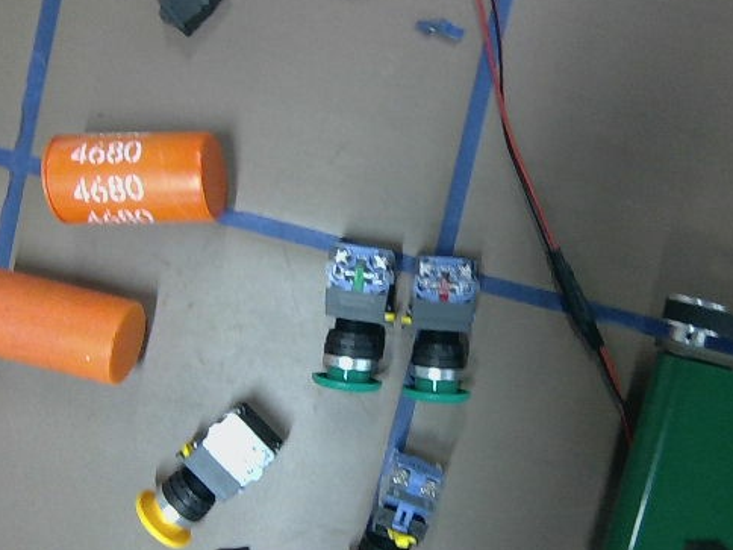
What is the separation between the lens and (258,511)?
16.35 inches

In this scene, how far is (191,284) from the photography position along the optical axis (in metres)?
0.41

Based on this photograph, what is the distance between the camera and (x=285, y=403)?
0.41 meters

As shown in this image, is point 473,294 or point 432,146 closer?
point 473,294

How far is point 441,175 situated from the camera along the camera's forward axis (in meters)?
0.40

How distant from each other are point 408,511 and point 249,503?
10.1 centimetres

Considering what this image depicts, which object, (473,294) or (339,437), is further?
(339,437)

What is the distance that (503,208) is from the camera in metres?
0.40

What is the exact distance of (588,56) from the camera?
388 millimetres

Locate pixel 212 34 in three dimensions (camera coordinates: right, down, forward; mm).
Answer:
(-84, -133, 399)

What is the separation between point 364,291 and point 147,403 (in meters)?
0.15

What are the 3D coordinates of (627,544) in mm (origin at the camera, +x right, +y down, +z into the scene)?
(127, 131, 329)

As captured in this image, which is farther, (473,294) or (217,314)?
(217,314)

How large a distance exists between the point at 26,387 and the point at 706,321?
0.37 metres

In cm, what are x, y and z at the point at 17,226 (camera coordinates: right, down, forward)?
(-19.7, -2.7, 41.1)

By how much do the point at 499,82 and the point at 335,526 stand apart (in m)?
0.27

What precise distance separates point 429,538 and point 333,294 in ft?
0.52

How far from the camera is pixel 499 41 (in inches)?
15.29

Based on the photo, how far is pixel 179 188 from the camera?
0.36 meters

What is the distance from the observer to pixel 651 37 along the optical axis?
0.39 m

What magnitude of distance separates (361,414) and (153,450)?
0.12 metres
